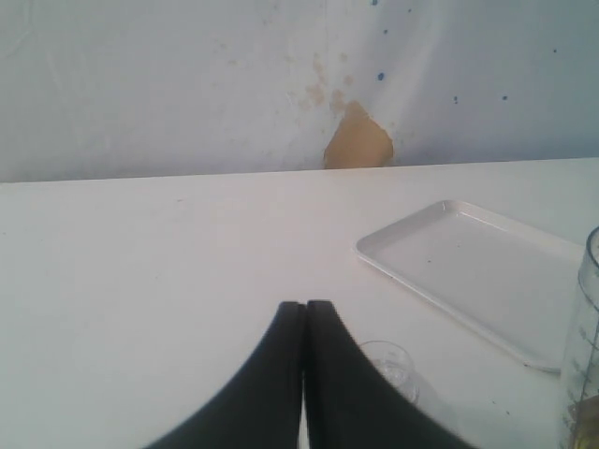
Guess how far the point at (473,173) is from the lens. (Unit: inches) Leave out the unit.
26.6
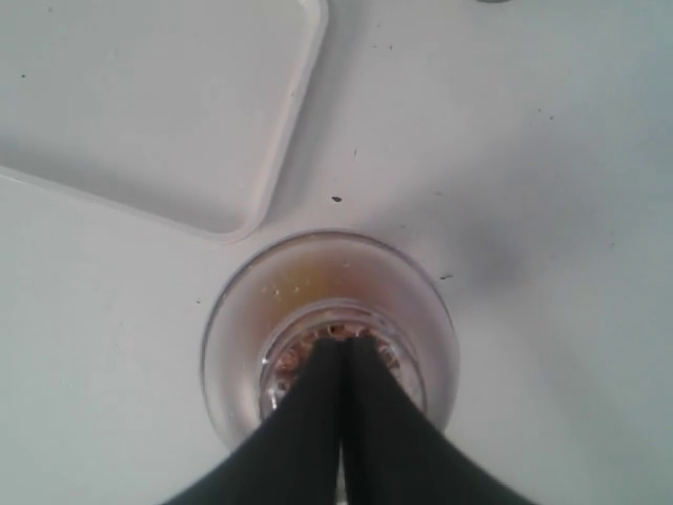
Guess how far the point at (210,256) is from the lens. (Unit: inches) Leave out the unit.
12.9
